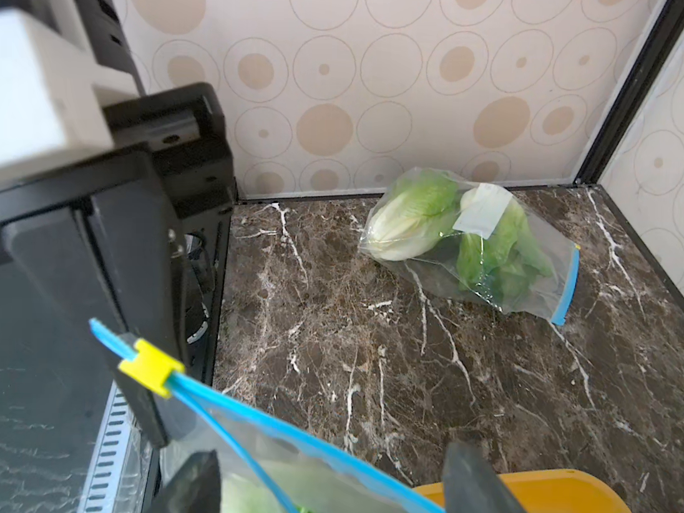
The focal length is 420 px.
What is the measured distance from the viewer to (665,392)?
1.902 feet

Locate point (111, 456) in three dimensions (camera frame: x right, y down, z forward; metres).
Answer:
(-0.273, 0.219, 0.500)

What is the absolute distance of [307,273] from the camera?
68.0cm

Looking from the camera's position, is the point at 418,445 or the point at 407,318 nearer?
the point at 418,445

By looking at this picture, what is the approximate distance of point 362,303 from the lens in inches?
25.50

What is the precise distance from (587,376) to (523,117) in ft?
1.449

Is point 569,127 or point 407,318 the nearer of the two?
point 407,318

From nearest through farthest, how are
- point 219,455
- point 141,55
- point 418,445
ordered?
point 219,455, point 418,445, point 141,55

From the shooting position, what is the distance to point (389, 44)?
0.655m

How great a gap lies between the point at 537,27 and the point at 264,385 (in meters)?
0.659

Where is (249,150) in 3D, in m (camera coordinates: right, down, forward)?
(-0.174, -0.186, 0.771)

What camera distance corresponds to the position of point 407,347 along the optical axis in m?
0.605

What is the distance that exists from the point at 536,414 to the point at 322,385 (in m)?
0.275

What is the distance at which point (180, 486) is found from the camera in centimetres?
8.0

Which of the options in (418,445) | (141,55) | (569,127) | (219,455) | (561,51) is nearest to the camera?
(219,455)

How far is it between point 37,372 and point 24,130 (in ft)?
2.082

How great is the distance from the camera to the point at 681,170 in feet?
2.270

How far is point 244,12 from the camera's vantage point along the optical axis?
595 mm

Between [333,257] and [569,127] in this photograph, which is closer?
[333,257]

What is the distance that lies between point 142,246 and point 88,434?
1.634 feet

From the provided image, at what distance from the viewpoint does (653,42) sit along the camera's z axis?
680 mm

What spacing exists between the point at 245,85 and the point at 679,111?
0.709 m

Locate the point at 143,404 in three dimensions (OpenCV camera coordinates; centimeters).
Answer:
(-6.3, 4.3, 13.4)
